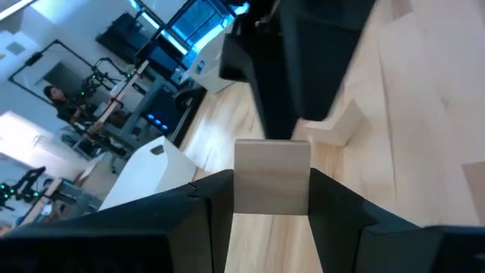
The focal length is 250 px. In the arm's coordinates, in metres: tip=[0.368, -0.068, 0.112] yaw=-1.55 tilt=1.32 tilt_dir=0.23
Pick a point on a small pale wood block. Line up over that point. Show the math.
Small pale wood block: pixel (271, 161)
Going straight down, the gripper lands at: (267, 182)
Error right in the image ≈ 0.010 m
Error up in the image ≈ -0.002 m
Image right, in the arm's axes = (cos(yaw), sin(yaw)) = (cos(-1.55), sin(-1.55)) = (0.021, -1.000)
Image up, in the arm's axes = (-sin(yaw), cos(yaw)) = (1.000, 0.021)
Move = error right × image right + error up × image up = 0.010 × (0.021, -1.000) + (-0.002) × (1.000, 0.021) = (-0.002, -0.010) m
Target = tip + move = (0.368, -0.068) + (-0.002, -0.010) = (0.366, -0.078) m
Length of the move = √((-0.002)² + (-0.010)²) = 0.010 m
Lined up to begin with (within 0.02 m)? 0.010 < 0.02, so yes
